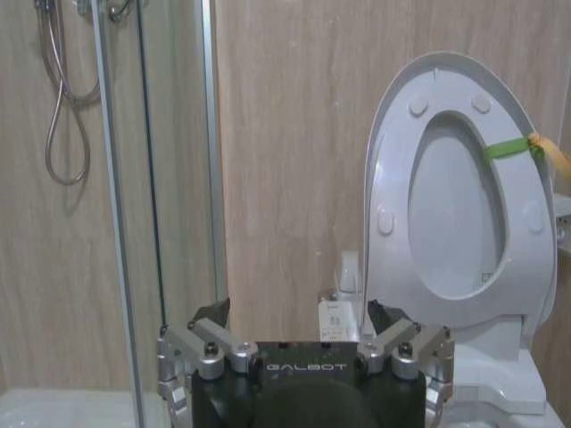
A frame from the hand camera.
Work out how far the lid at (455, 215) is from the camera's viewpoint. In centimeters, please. 66.1 centimetres.
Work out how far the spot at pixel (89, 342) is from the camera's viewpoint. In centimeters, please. 108.4 centimetres.
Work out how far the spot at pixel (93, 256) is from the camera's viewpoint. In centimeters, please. 105.2 centimetres.
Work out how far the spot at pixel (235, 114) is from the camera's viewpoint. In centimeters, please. 94.8 centimetres.
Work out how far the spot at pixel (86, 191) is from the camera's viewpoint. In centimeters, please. 103.2 centimetres.
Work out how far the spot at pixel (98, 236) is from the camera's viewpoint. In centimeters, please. 104.5 centimetres.
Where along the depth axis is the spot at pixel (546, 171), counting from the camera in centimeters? 58.3 centimetres.
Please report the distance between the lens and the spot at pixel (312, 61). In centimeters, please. 90.9 centimetres.
